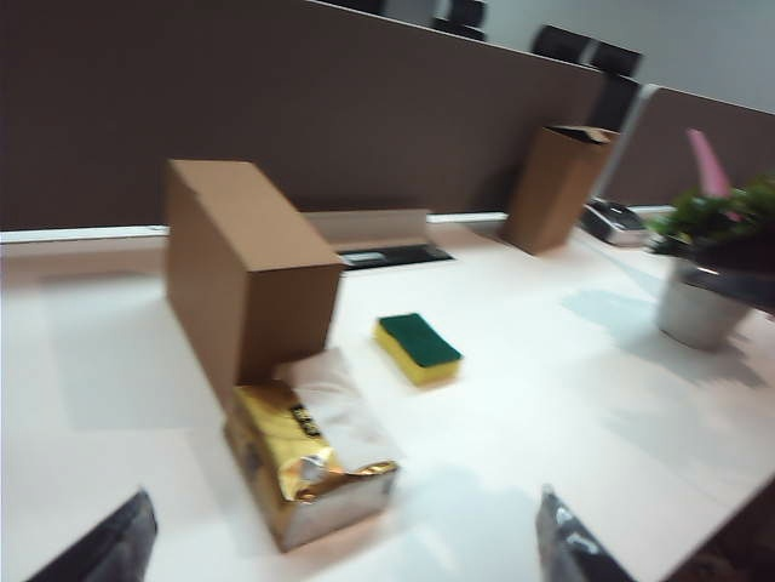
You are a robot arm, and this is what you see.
[request] Determine whether the gripper fingers lie to the left or right of the box at 251,272 in image coordinates.
[reply] Right.
[request] The tissue pack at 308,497: move left or right to align with the gripper?
[reply] Right.
[request] Will the fingertips stop short of the box at 251,272 if the gripper is pushed forward 10 cm?
[reply] Yes.
[request] Answer up or down. In the frame, which way is the box at 251,272 from the tissue pack?
[reply] Up.
